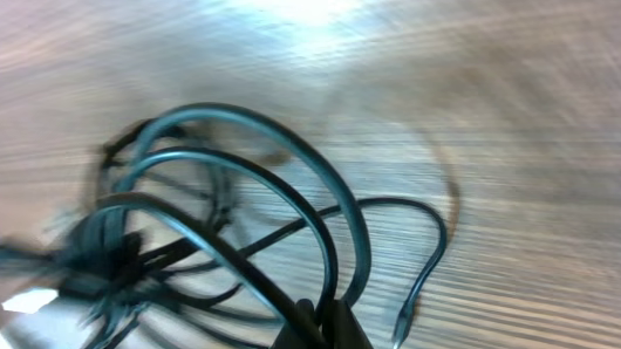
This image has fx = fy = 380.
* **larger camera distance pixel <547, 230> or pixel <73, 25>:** pixel <73, 25>
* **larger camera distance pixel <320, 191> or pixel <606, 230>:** pixel <320, 191>
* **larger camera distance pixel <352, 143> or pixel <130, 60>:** pixel <130, 60>
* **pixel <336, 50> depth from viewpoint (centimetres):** 13.9
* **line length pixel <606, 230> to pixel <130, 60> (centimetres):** 22.0
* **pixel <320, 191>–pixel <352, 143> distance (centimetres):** 3.7
